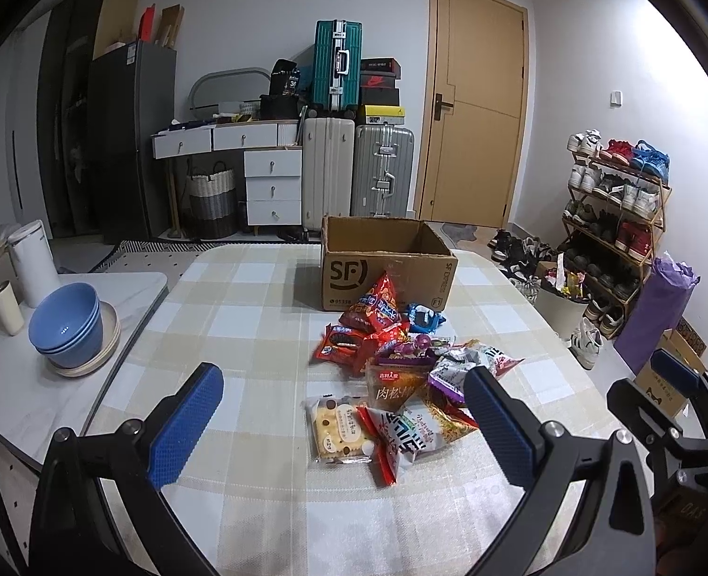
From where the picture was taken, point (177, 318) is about 45 cm away.
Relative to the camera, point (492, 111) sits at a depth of 211 cm.
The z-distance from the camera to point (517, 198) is 255 cm.
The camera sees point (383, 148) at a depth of 177 cm.
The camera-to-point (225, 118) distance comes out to 158 cm.
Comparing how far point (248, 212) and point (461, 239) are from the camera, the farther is point (461, 239).
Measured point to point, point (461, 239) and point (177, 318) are 234 cm apart.
